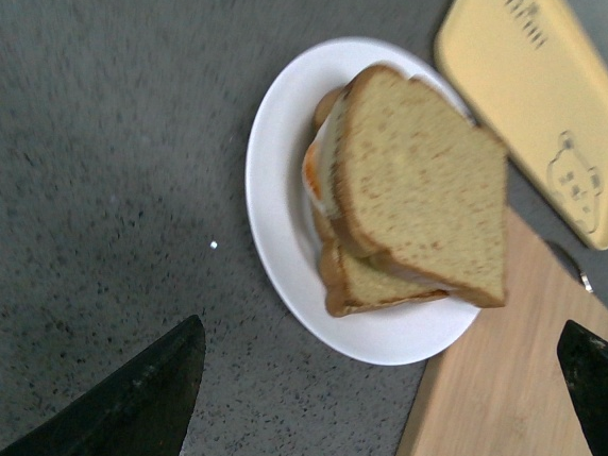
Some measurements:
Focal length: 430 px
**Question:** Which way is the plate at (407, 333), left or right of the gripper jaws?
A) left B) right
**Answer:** B

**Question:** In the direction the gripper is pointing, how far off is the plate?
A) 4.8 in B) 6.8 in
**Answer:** A

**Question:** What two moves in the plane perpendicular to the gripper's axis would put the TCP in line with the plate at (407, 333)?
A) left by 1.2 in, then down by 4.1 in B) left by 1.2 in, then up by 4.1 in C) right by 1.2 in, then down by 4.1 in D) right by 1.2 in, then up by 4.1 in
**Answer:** C

